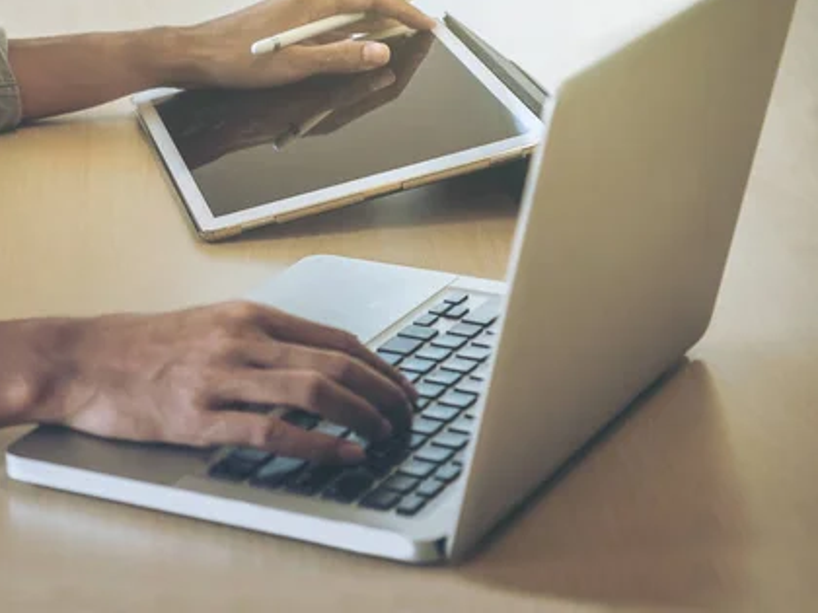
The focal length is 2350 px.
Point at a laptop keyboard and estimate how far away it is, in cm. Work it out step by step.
Position in the image: (431, 432)
Opposite edges: (298, 495), (497, 320)
Size in the image = sqrt((497 - 298)**2 + (495 - 320)**2) = 265 px
Physical size ~ 11.3 cm
Depth = focal length * physical size / size in the image = 2350 * 11.3 / 265 = 100.2 cm
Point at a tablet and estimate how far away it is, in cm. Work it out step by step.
Position in the image: (337, 135)
Opposite edges: (166, 166), (528, 100)
Size in the image = sqrt((528 - 166)**2 + (166 - 100)**2) = 368 px
Physical size ~ 20.1 cm
Depth = focal length * physical size / size in the image = 2350 * 20.1 / 368 = 128.4 cm
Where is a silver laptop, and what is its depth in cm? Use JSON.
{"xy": [526, 329], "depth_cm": 90.1}
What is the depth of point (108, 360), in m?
1.034
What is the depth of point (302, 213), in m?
1.224
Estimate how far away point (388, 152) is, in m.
1.252
